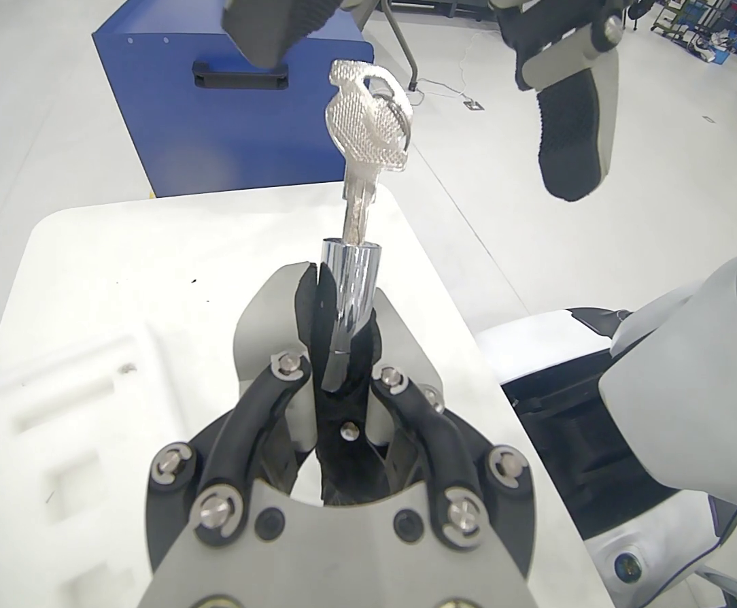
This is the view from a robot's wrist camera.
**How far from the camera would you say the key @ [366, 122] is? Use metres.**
approximately 0.096 m

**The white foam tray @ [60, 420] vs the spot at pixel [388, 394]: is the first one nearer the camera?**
no

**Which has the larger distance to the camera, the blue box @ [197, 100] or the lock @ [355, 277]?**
the blue box

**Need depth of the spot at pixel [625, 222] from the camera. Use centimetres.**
approximately 186.2 cm

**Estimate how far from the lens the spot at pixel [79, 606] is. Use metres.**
approximately 0.214 m

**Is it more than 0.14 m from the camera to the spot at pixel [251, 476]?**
no

